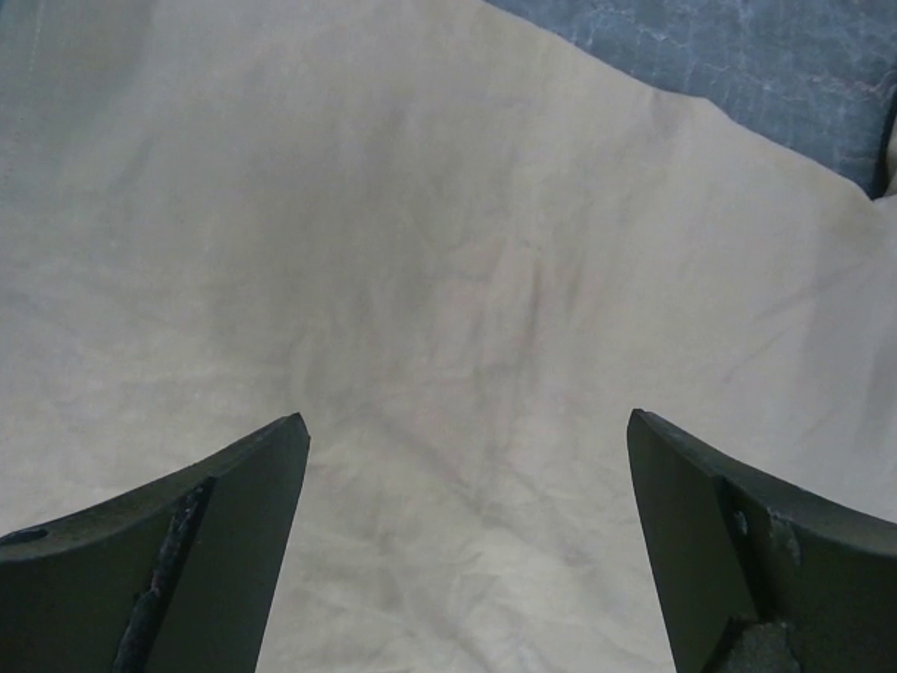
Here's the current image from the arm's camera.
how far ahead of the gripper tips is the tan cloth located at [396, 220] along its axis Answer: Still 111 mm.
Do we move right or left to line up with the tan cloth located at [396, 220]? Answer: I'm going with left.
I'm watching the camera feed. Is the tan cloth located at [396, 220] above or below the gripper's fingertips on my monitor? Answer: In the camera image, the tan cloth located at [396, 220] is above the gripper's fingertips.
